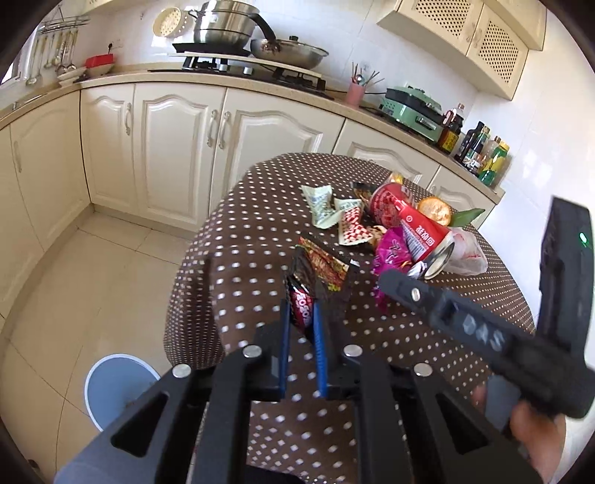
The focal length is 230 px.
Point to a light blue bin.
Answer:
(115, 387)

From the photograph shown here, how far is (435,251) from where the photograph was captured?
176 mm

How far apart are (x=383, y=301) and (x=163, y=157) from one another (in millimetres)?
954

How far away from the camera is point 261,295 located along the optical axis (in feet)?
0.49

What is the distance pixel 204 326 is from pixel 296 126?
665 millimetres

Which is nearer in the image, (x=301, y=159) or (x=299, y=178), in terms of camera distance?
(x=299, y=178)

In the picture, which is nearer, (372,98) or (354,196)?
(354,196)

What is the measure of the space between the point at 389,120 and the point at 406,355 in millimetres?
976

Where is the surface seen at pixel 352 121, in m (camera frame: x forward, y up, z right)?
(0.656, 0.419, 0.172)

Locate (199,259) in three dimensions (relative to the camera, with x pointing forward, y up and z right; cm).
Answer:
(18.7, -0.9, -8.8)

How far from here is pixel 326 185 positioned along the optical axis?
0.29m

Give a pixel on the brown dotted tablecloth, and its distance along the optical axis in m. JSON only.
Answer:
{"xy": [238, 231], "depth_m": 0.188}

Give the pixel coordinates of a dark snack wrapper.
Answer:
[316, 276]

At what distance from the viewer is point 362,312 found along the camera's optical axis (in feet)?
0.53

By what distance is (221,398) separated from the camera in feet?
0.17

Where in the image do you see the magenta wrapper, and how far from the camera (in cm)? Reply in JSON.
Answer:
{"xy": [391, 257], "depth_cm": 18.4}

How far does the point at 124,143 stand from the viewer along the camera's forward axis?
0.70m

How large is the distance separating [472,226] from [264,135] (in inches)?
27.12

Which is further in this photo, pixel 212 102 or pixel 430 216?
pixel 212 102

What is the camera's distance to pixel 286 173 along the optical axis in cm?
29.4

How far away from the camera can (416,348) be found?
149 millimetres
